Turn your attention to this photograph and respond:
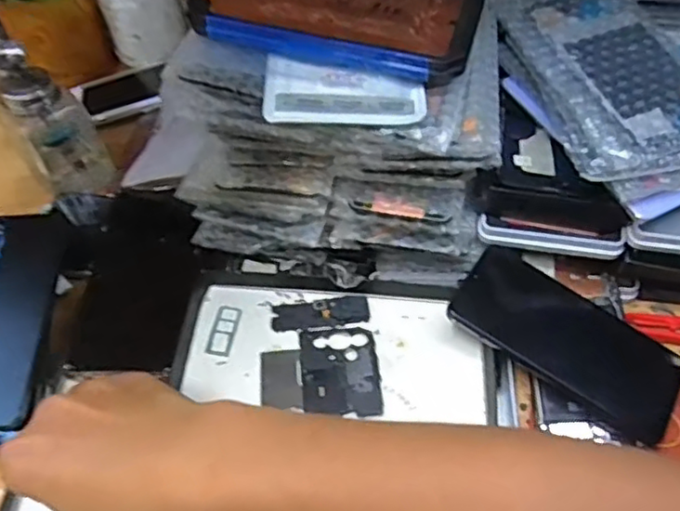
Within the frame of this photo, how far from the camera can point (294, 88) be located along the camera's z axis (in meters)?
0.391

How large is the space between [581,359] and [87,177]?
0.407m

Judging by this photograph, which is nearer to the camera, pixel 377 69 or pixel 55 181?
pixel 377 69

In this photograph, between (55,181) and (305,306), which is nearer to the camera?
(305,306)

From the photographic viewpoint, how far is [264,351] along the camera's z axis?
0.415 m

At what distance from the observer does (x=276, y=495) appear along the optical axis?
26.2 cm

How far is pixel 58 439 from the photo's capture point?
0.307 m

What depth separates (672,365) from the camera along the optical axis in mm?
405

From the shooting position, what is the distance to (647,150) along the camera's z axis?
1.226ft

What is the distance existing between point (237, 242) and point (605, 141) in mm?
258

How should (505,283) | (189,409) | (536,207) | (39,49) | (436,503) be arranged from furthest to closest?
1. (39,49)
2. (505,283)
3. (536,207)
4. (189,409)
5. (436,503)

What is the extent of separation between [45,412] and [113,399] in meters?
0.032

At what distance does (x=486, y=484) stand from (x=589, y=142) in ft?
0.770

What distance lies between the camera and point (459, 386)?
0.401 m

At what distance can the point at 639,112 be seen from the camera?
0.386m

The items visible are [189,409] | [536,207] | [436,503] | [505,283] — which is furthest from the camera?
[505,283]

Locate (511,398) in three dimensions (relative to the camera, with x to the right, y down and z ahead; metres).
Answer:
(0.116, 0.096, 0.413)

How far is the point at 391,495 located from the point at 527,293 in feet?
0.967

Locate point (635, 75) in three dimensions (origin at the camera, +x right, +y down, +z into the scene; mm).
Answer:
(190, -114, 403)

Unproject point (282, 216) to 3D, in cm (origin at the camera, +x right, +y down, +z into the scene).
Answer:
(-3.7, -2.5, 43.8)

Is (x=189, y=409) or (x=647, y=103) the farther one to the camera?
(x=647, y=103)

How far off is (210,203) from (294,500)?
245 mm

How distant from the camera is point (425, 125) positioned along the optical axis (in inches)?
14.73
